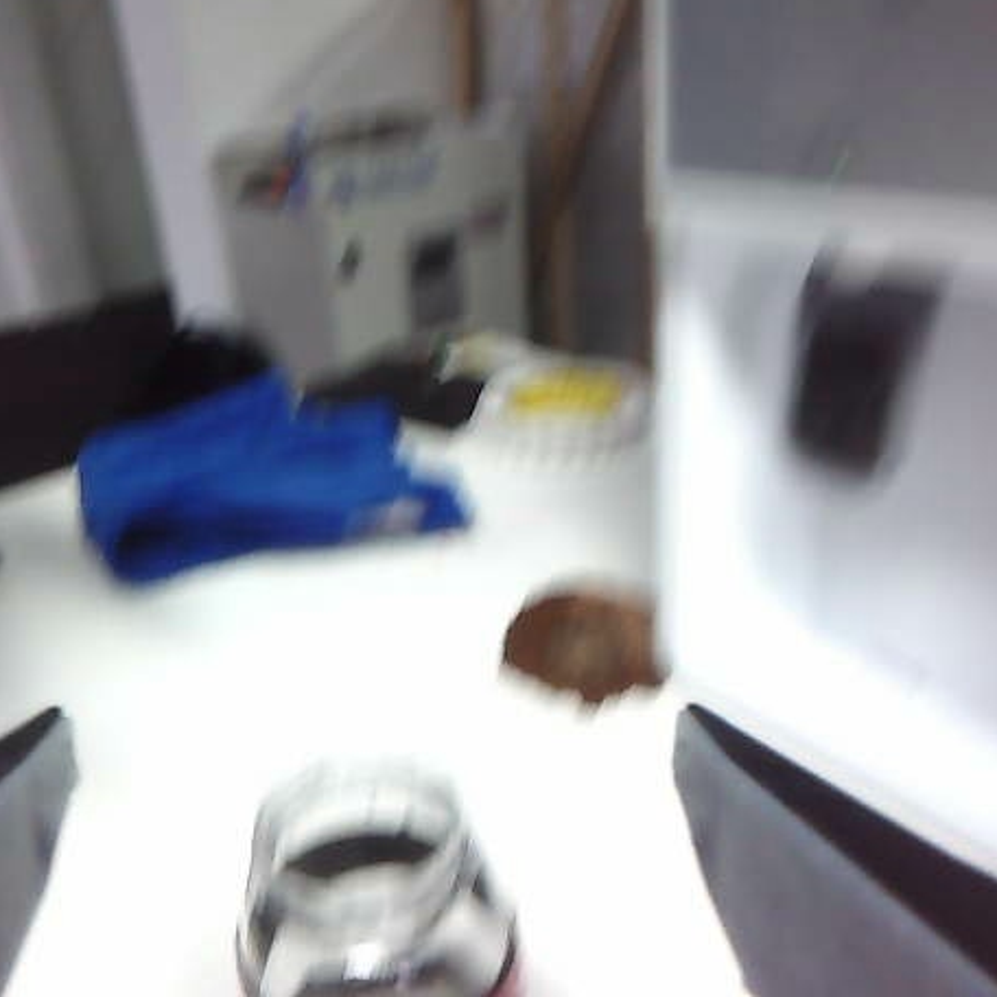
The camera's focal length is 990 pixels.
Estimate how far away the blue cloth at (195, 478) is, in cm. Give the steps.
Real span ≈ 19.3 cm
Edge pixels: (80, 499), (398, 444)
Span in the image = √((398 − 80)² + (499 − 444)²) = 323 px
Distance = focal length × real span / span in the image = 990 × 19.3 / 323 = 59.2 cm
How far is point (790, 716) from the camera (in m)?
0.363
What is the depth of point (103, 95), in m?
3.366
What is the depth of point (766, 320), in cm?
33.1
